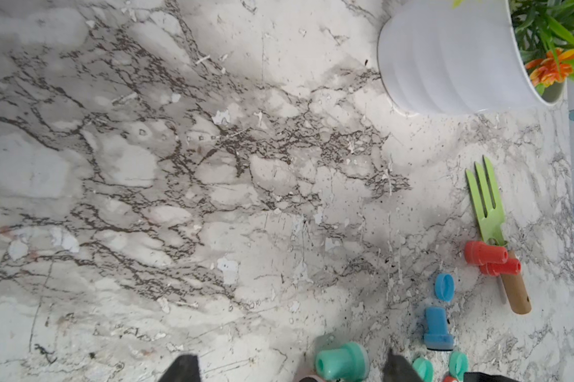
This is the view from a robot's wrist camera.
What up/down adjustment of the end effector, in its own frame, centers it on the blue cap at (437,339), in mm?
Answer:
183 down
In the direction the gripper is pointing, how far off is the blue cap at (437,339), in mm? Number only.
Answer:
157
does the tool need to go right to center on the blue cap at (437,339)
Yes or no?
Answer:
Yes.
